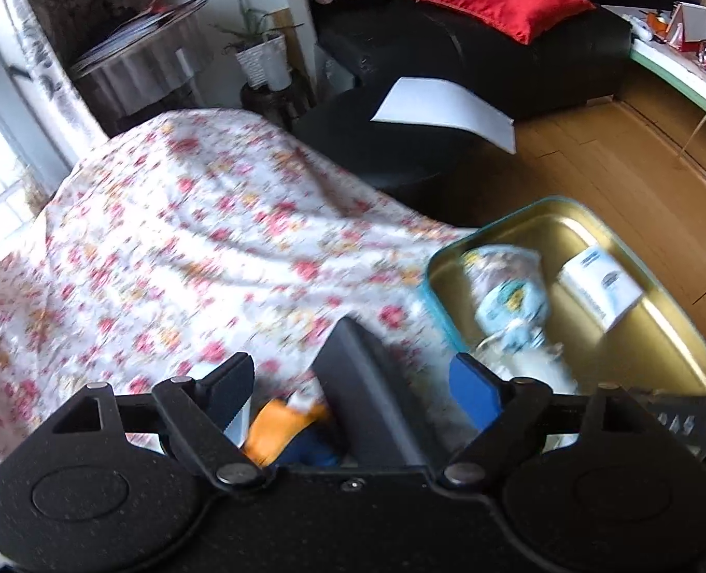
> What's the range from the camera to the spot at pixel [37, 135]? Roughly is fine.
832 millimetres
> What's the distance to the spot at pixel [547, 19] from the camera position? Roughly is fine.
704 millimetres
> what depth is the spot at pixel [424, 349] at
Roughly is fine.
310 millimetres
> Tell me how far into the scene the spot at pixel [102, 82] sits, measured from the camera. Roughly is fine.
565 millimetres
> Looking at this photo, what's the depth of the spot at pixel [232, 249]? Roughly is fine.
379 millimetres
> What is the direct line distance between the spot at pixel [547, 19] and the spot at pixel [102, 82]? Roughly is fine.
1029 millimetres
